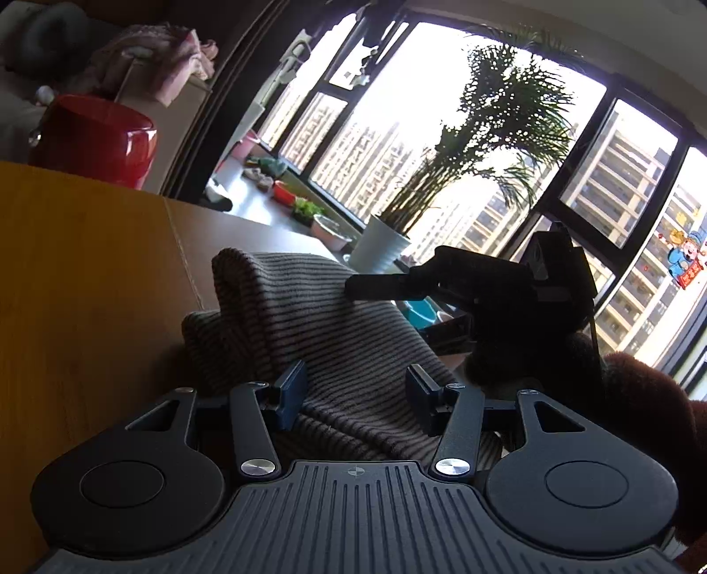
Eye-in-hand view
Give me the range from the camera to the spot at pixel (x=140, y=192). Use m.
Approx. 0.31 metres
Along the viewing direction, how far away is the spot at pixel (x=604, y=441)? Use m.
Approx. 0.06 metres
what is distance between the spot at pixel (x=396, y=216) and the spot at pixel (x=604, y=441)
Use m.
Approx. 2.11 metres
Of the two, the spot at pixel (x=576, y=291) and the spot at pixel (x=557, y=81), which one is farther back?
The spot at pixel (x=557, y=81)
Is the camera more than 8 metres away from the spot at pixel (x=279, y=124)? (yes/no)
No
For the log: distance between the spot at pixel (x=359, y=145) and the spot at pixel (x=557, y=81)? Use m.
Approx. 1.79 metres
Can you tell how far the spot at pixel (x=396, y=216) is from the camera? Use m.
Approx. 2.09 metres
